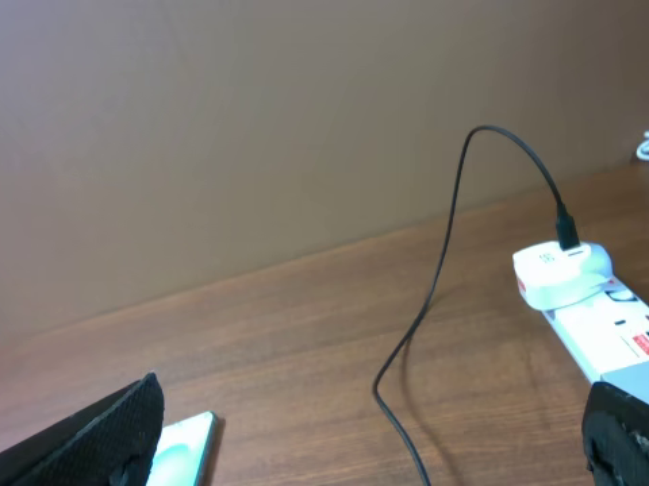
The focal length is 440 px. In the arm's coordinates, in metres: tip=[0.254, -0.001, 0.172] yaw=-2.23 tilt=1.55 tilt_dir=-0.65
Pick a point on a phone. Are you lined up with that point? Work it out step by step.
Phone: pixel (185, 436)
Going straight down, the gripper lands: below the image
Error right in the image ≈ -0.226 m
Error up in the image ≈ 0.193 m
Image right, in the arm's axes = (cos(yaw), sin(yaw)) = (cos(-2.23), sin(-2.23)) = (-0.612, -0.790)
Image up, in the arm's axes = (-sin(yaw), cos(yaw)) = (0.790, -0.612)
Move = error right × image right + error up × image up = -0.226 × (-0.612, -0.790) + 0.193 × (0.790, -0.612) = (0.291, 0.060) m
Goal = tip + move = (0.254, -0.001) + (0.291, 0.060) = (0.545, 0.059) m
Distance to move = √(0.291² + 0.060²) = 0.297 m
Lined up (within 0.02 m)? 0.297 ≥ 0.02, so no
